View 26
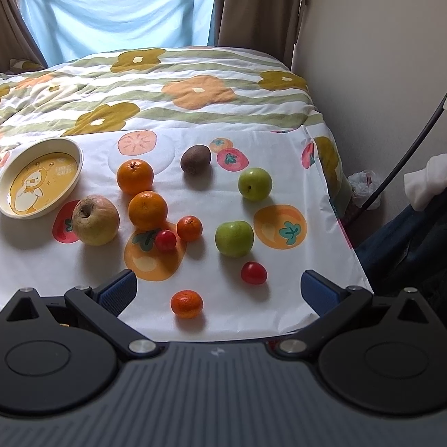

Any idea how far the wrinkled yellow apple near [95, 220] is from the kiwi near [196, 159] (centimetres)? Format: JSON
{"estimate_cm": 19.6}
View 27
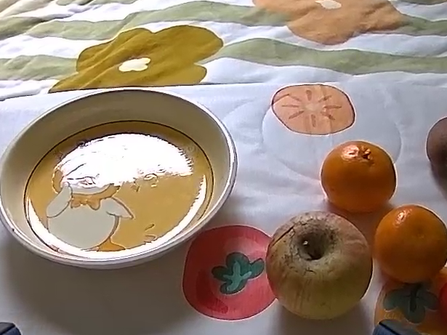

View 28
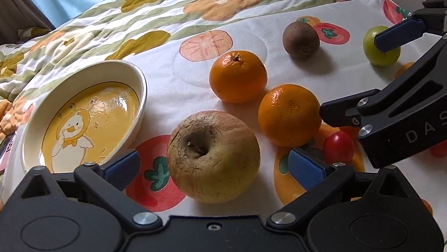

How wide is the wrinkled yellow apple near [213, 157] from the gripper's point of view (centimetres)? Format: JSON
{"estimate_cm": 7.1}
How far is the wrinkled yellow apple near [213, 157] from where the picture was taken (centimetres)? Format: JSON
{"estimate_cm": 16.0}
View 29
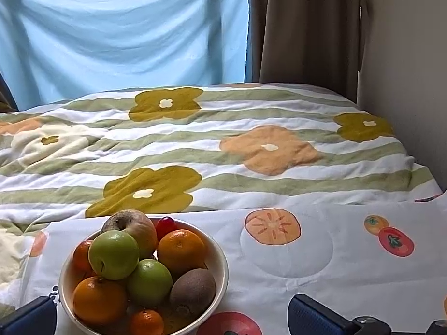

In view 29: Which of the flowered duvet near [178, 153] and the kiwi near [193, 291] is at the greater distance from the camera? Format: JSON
{"estimate": "flowered duvet"}
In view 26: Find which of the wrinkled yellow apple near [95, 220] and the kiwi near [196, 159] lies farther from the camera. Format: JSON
{"estimate": "kiwi"}
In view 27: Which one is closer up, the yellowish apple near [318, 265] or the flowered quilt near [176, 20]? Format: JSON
{"estimate": "yellowish apple"}
